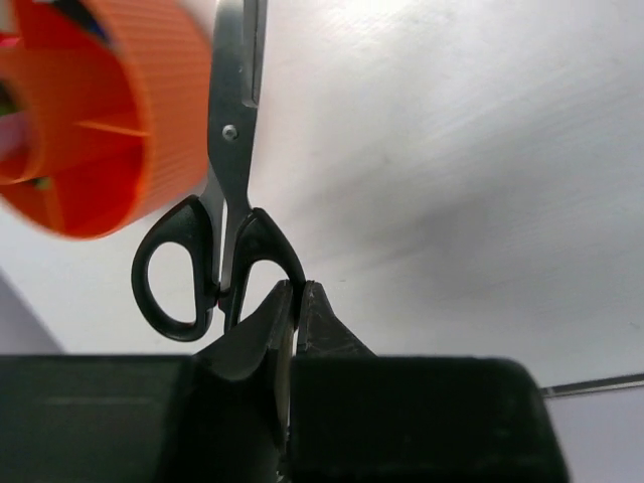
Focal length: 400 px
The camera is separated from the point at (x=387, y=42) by 226 millimetres.
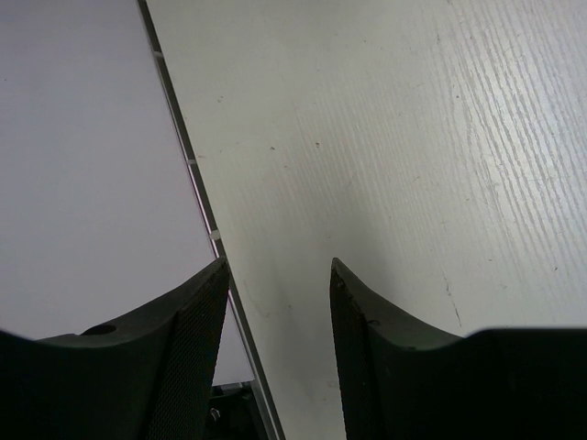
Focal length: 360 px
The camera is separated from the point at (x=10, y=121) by 370 millimetres.
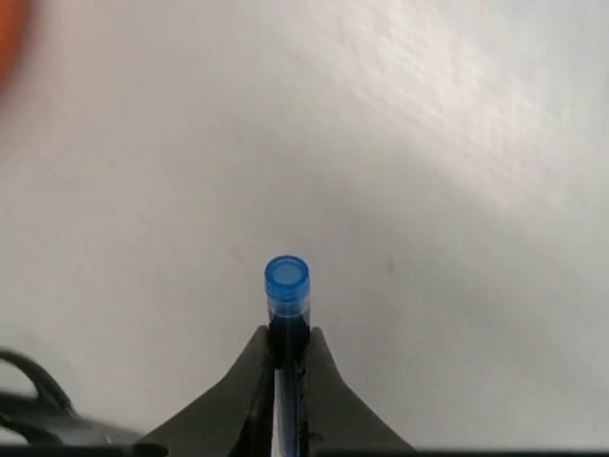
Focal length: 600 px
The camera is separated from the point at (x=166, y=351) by 296 millimetres.
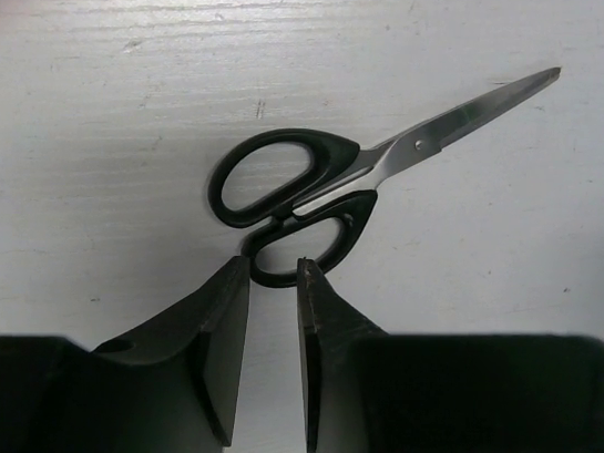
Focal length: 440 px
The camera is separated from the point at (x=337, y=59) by 163 millimetres.
